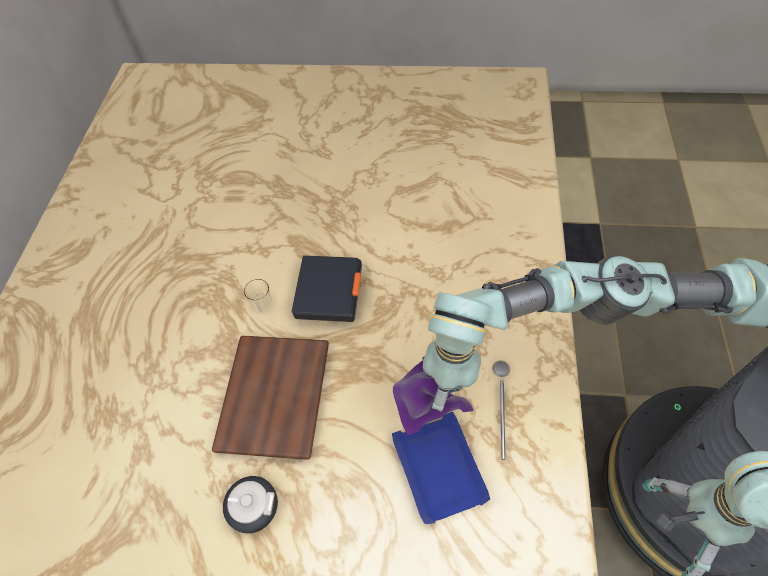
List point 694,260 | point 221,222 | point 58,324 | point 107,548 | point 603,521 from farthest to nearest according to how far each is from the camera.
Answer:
point 694,260
point 603,521
point 221,222
point 58,324
point 107,548

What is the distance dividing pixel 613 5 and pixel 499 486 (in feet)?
7.314

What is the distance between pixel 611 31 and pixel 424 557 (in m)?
2.419

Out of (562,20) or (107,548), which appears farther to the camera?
(562,20)

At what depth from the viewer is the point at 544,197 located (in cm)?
144.1

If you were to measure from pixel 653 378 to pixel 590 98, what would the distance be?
1.473 meters

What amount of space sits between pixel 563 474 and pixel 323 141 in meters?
1.053

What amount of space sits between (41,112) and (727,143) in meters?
2.895

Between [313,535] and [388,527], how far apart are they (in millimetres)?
137

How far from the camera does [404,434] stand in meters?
1.125

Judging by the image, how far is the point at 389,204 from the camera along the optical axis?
4.776 feet

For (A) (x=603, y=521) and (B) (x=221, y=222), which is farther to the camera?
(A) (x=603, y=521)

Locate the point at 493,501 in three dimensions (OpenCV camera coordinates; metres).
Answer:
(0.203, 0.395, 1.053)

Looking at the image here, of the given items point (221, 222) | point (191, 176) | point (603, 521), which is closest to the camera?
point (221, 222)

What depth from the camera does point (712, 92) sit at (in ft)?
9.035

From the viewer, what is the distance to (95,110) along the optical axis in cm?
253.5

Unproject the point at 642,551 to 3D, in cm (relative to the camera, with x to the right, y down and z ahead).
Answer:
(73.0, 74.4, 160.8)

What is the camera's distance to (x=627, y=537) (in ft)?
5.348

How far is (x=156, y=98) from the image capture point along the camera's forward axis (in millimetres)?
1733

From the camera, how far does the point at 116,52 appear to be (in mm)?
2675

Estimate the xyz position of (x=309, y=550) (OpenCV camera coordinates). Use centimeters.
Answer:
(-13.4, 47.2, 102.5)

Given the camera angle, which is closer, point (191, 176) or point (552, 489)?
point (552, 489)

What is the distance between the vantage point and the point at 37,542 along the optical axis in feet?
3.467
